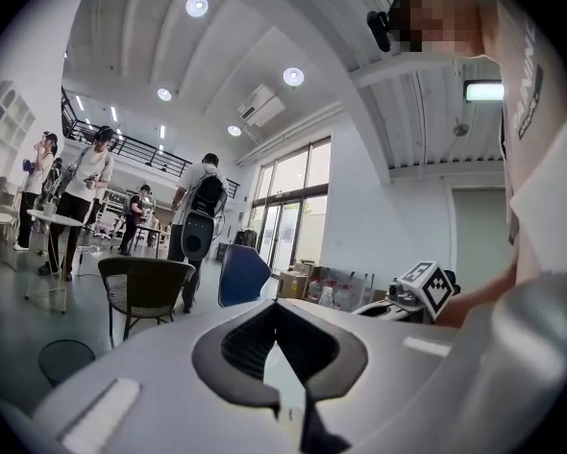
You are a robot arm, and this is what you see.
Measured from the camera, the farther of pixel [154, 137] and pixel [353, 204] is pixel [154, 137].
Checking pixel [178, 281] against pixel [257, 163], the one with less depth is pixel [178, 281].
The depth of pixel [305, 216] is 4.01 m.
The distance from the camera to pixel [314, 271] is 2.70 m.
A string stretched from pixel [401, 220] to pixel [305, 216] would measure 2.36 m.
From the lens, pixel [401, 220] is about 2.14 m away.
